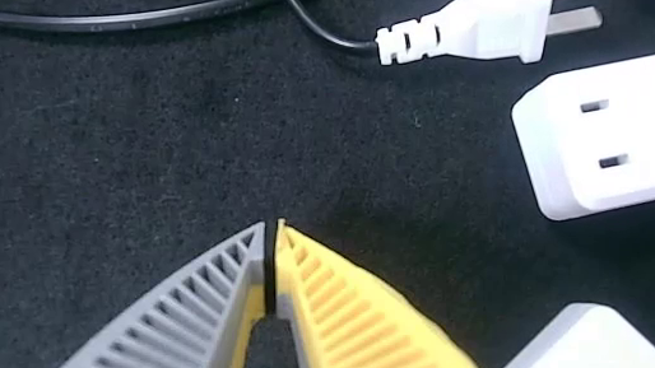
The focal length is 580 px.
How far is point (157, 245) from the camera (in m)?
0.15
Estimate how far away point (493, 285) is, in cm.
13.8
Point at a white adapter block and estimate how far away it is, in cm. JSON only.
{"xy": [621, 134], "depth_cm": 11.7}
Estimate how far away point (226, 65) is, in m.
0.15
